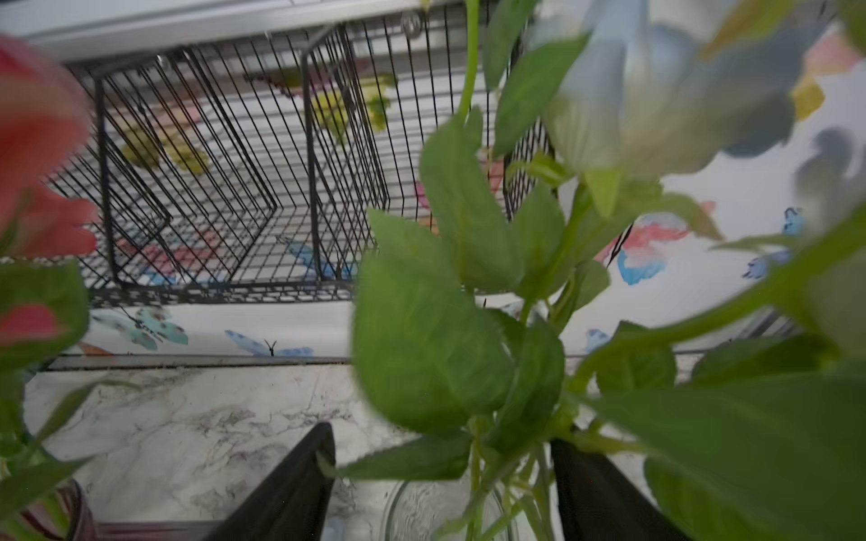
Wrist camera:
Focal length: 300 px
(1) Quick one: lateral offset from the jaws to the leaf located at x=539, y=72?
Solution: Roughly 3.2 centimetres right for the leaf located at x=539, y=72.
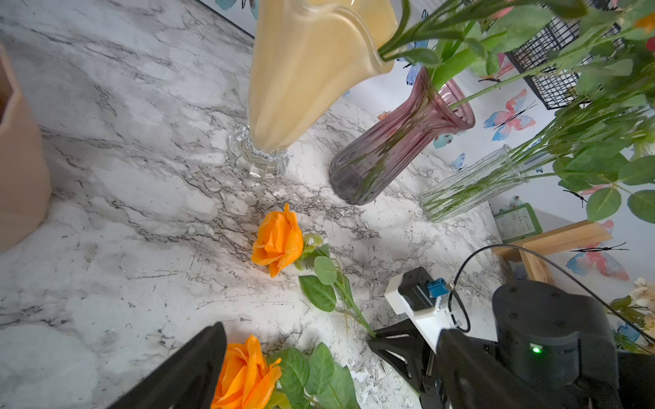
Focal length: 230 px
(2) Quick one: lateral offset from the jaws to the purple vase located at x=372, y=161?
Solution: Roughly 6.2 centimetres right for the purple vase located at x=372, y=161.
